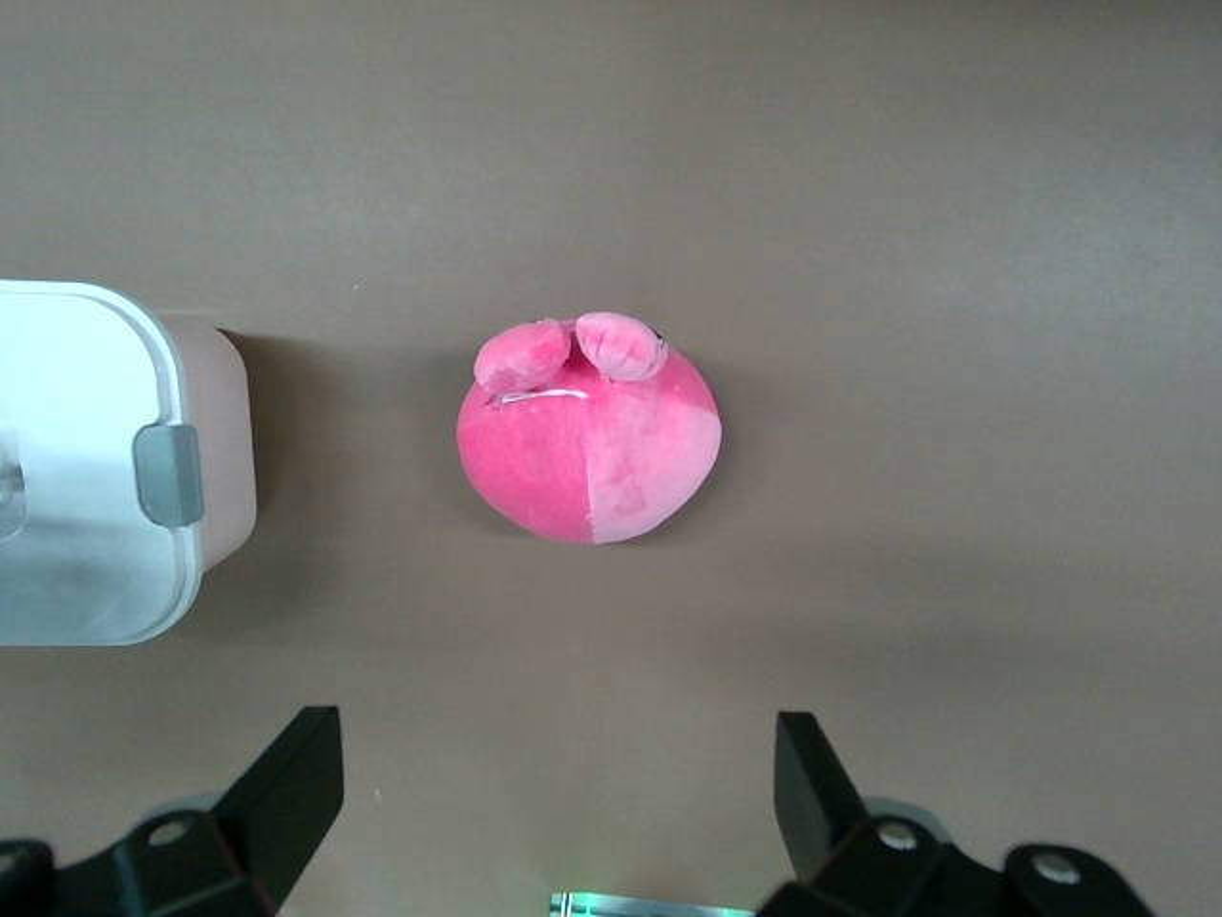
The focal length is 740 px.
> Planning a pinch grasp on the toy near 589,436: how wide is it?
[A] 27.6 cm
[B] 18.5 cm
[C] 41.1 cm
[B] 18.5 cm
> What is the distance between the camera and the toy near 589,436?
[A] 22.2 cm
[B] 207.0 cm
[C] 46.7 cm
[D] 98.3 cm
[C] 46.7 cm
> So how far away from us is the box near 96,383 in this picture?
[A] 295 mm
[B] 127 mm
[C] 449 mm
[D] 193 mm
[C] 449 mm
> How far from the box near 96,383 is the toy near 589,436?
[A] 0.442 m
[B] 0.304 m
[B] 0.304 m
